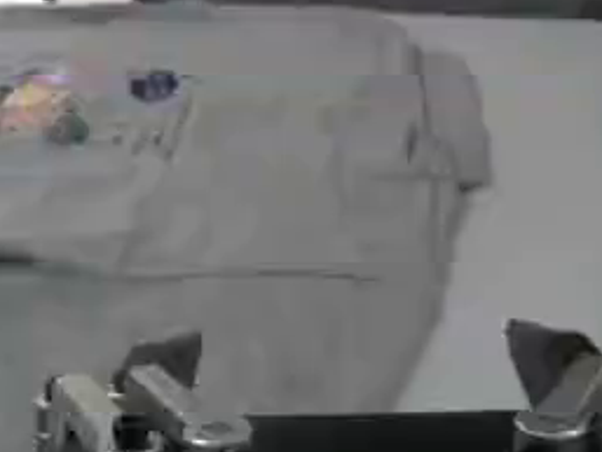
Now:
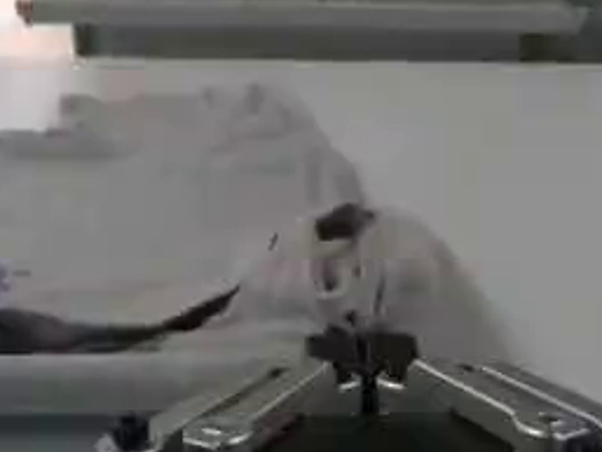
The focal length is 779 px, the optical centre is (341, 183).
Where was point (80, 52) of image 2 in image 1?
[141, 0]
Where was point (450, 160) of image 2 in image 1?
[524, 115]
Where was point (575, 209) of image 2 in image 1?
out of view
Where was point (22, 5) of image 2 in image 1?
out of view
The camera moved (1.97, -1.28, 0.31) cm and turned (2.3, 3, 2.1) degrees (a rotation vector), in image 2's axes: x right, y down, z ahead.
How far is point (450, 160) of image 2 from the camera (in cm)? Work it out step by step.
In image 1: (524, 115)
Lens distortion: small
Corrected for the turn = (524, 115) rotated by (-2.3, -3, -2.1) degrees = (479, 141)
Disparity in x = 479 - 450 = 29 px
Pixels from centre = 479 - 341 = 138 px
Depth = (focal length * move right - pixels from centre * move ahead) / disparity = (779 * 1.97 - 138 * 0.31) / 29 = (1534.63 - 42.78) / 29 = 1491.85 / 29 = 51.4 cm
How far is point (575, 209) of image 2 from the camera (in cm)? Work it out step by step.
In image 1: out of view, so can't triangulate
Depth by eye ≈ 45.1 cm
